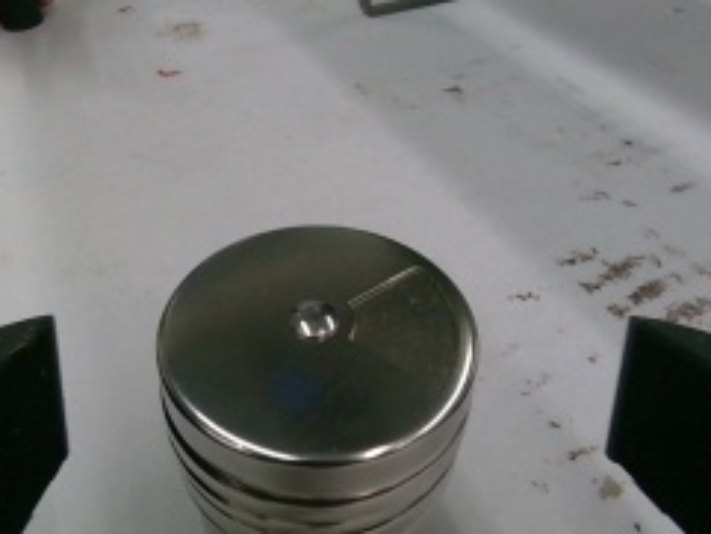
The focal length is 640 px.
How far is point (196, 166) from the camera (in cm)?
25.4
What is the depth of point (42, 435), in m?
0.089
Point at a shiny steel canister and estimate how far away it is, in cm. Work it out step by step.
Position in the image: (317, 340)
Endpoints: (172, 442), (458, 442)
Apparent size = 458 - 172 = 286 px
Actual size ~ 3.5 cm
Depth = focal length * actual size / apparent size = 640 * 3.5 / 286 = 7.8 cm
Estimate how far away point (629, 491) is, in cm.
14.6
